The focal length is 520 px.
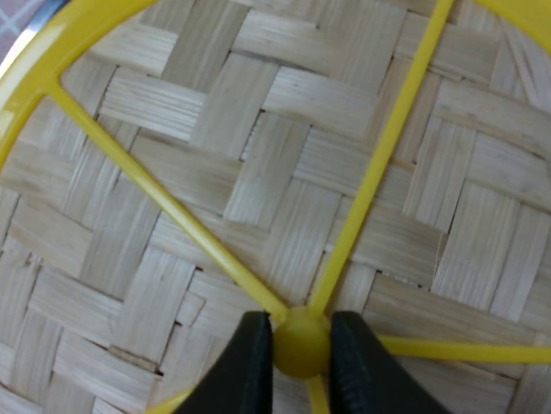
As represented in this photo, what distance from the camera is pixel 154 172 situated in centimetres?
14.0

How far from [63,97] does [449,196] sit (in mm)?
107

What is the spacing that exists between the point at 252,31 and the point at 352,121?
0.037 m

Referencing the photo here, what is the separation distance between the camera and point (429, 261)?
0.424ft

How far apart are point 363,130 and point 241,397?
0.257ft

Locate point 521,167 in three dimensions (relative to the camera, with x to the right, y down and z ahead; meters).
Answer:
(0.062, -0.010, 0.132)

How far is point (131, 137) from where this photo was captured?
5.58 inches

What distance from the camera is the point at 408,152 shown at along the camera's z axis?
13.4 centimetres

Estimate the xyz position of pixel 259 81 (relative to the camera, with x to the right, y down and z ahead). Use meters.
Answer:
(-0.004, -0.033, 0.140)

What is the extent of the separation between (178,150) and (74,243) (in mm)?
37

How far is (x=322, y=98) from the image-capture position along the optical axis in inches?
5.40

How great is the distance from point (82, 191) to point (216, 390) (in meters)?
0.080

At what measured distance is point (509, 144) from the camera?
0.435ft

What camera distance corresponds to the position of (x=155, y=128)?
141mm

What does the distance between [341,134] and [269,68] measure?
1.06 inches

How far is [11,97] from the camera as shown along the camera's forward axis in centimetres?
14.7

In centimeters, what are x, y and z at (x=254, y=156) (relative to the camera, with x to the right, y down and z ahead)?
(-0.6, -1.3, 13.8)

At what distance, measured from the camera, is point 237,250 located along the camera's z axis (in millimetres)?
134
